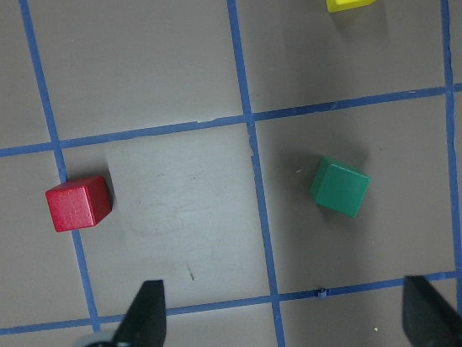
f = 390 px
- the red block side-to-side offset: 208mm left
- sideways alignment to the green cube: 83mm right
- TCP to the green cube along tool axis: 270mm
